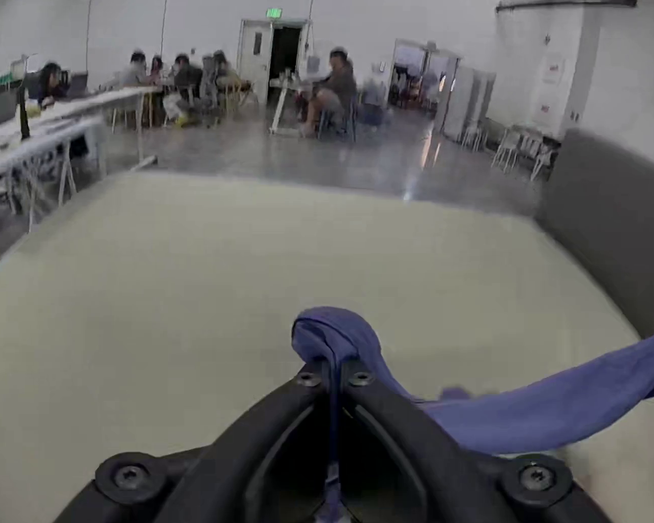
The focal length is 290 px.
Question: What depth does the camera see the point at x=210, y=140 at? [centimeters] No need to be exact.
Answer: It's roughly 328 cm from the lens.

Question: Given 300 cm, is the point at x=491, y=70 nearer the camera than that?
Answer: no

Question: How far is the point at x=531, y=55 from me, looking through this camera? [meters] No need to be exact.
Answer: 4.97 m or so.

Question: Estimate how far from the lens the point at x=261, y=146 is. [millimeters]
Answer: The camera is 3310 mm from the point at x=261, y=146.

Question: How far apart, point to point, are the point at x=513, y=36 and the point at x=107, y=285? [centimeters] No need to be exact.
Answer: ~881 cm

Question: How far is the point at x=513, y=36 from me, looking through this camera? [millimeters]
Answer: The camera is 4742 mm from the point at x=513, y=36.

